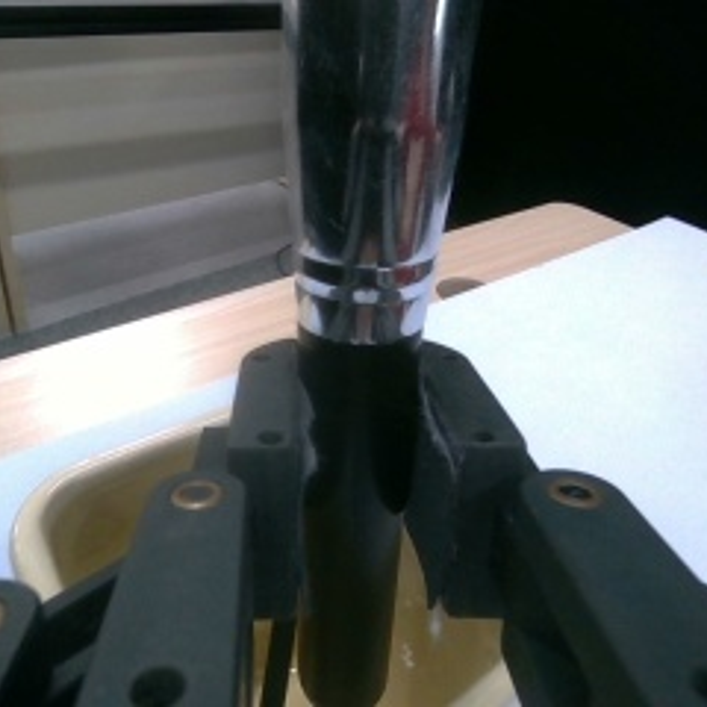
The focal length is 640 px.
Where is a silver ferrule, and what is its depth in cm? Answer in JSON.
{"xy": [378, 51], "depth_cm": 6.4}
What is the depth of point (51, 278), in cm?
149.8
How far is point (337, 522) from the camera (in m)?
0.092
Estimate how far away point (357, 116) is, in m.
0.067
